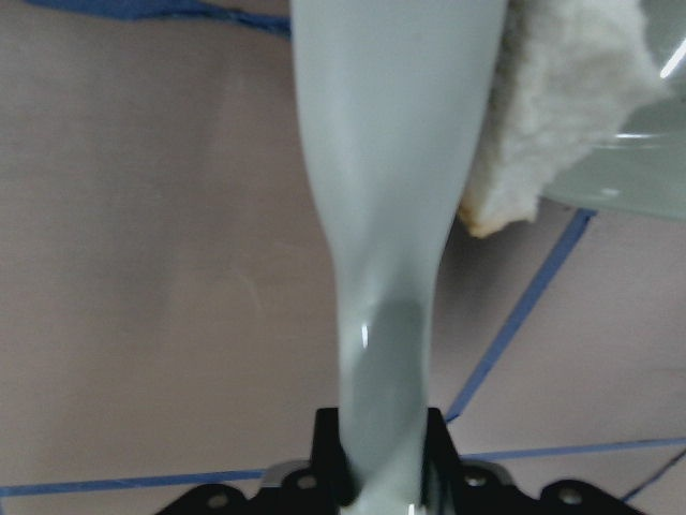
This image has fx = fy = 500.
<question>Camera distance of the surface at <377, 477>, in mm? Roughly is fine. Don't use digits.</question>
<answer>One hundred thirty-eight millimetres.</answer>
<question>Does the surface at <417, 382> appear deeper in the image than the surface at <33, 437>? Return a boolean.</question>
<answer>False</answer>
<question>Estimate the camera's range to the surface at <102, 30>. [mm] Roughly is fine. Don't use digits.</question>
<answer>One hundred twenty-nine millimetres.</answer>
